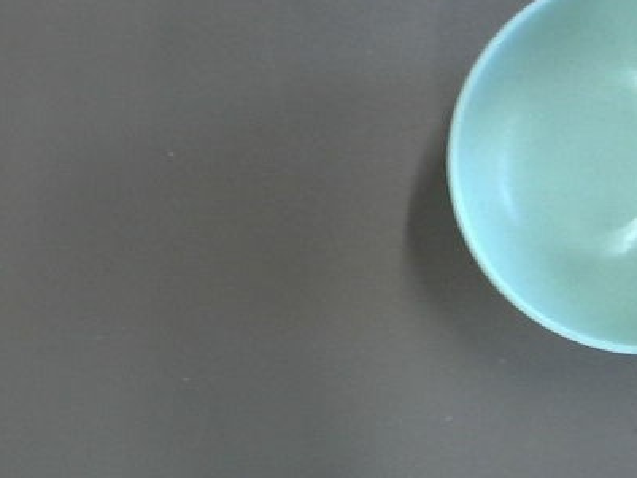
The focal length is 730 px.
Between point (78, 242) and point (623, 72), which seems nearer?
point (623, 72)

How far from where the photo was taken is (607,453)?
0.32 meters

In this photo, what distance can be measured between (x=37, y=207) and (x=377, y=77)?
0.16 metres

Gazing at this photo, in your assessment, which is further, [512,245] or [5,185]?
[5,185]

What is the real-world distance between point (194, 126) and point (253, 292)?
7.7cm

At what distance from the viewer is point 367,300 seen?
1.042 feet

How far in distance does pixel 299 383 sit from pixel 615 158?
16.3cm

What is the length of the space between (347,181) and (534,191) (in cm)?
7.8

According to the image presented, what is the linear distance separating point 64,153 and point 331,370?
0.15 m

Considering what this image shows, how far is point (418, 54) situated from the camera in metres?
0.31

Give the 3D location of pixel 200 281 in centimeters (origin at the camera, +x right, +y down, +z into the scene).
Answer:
(-5.1, 1.9, 32.0)

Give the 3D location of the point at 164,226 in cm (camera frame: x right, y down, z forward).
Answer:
(-6.7, -0.6, 31.9)

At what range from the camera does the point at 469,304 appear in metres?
0.32

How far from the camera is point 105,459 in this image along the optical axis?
0.33m

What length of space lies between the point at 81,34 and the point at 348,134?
0.413ft

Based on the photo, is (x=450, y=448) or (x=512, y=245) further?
(x=450, y=448)

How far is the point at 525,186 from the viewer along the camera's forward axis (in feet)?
1.00

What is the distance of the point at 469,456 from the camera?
1.046ft

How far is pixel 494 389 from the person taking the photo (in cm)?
31.7

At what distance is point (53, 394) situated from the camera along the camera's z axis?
324mm

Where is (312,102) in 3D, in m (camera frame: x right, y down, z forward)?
(-0.003, -0.059, 0.315)
